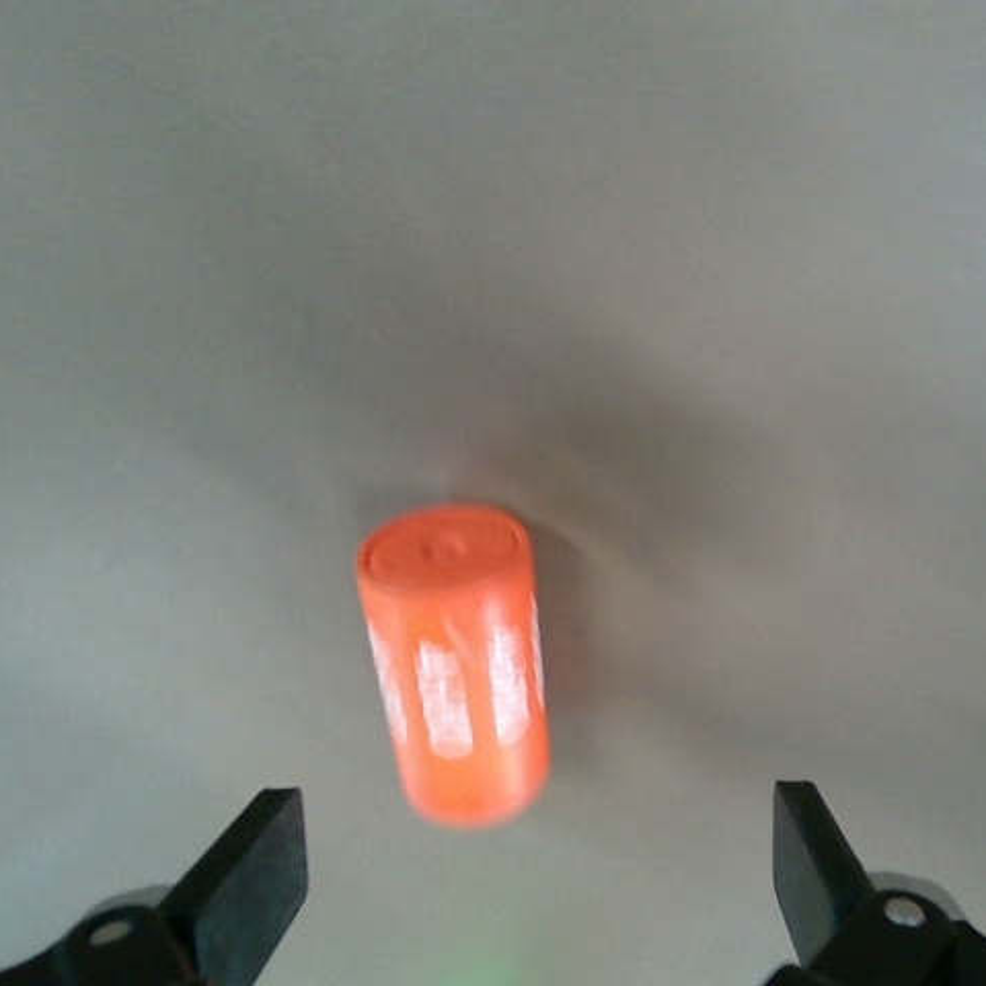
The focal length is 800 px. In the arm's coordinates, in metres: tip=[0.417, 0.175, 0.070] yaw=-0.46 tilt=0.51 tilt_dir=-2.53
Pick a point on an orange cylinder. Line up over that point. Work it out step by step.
Orange cylinder: at (454, 658)
Going straight down, the gripper lands at: (625, 587)
Gap right in the image ≈ -0.037 m
Gap up in the image ≈ -0.003 m
Image right, in the arm's axes = (cos(yaw), sin(yaw)) = (cos(-0.46), sin(-0.46)) = (0.896, -0.444)
Image up, in the arm's axes = (-sin(yaw), cos(yaw)) = (0.444, 0.896)
Move = gap right * image right + gap up * image up = -0.037 * (0.896, -0.444) + (-0.003) * (0.444, 0.896) = (-0.034, 0.014) m
New position = tip + move = (0.417, 0.175) + (-0.034, 0.014) = (0.383, 0.189) m
Length of the move = sqrt((-0.034)^2 + 0.014^2) = 0.037 m
Lined up before the move (within 0.02 m)? 0.037 >= 0.02, so no
